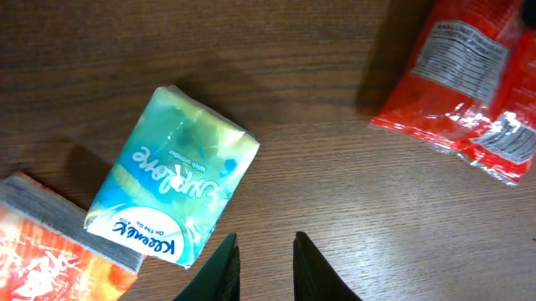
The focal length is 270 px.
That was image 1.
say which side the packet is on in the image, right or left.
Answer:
Right.
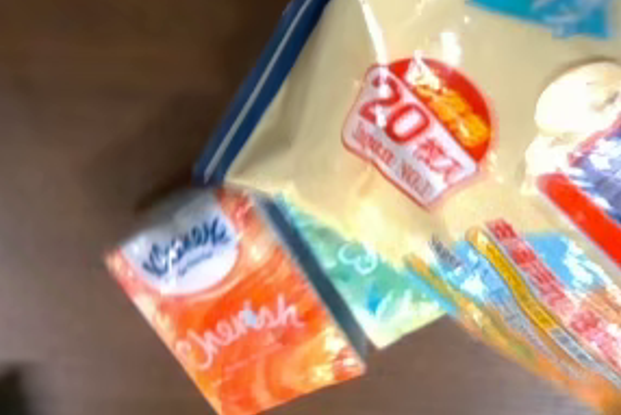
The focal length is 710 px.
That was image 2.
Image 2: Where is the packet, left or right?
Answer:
Left.
